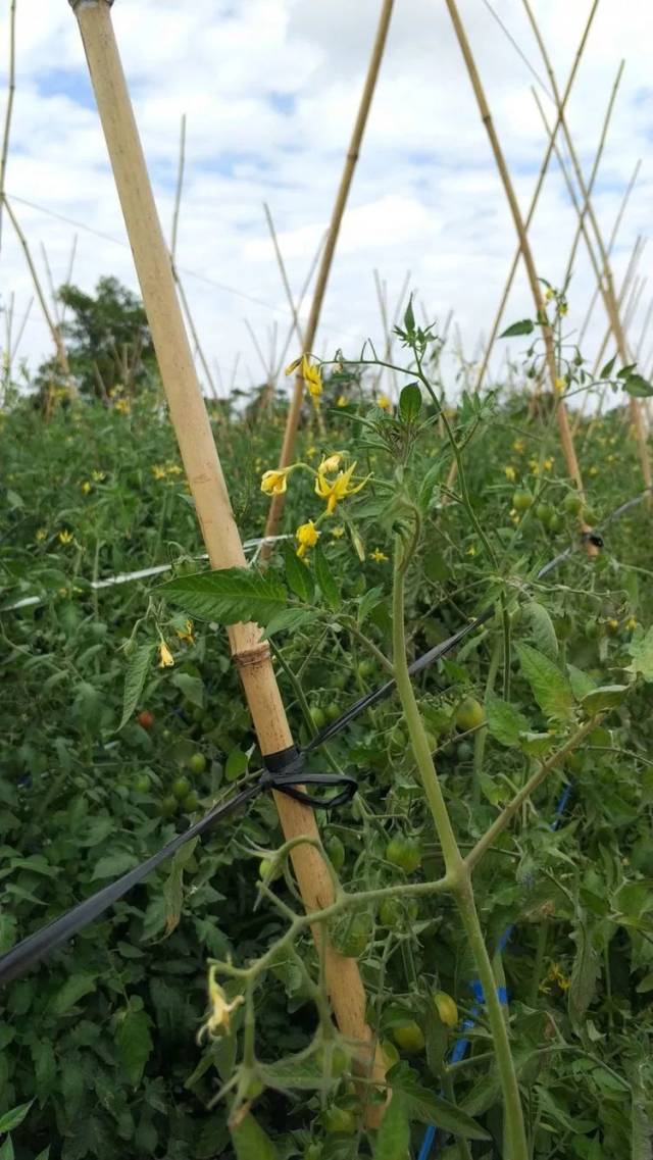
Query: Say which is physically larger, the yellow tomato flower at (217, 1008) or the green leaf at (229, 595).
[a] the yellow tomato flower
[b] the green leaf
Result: [b] the green leaf
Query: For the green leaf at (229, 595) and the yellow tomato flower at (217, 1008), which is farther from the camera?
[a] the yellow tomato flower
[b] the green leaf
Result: [b] the green leaf
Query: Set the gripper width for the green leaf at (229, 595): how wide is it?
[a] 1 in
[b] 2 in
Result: [a] 1 in
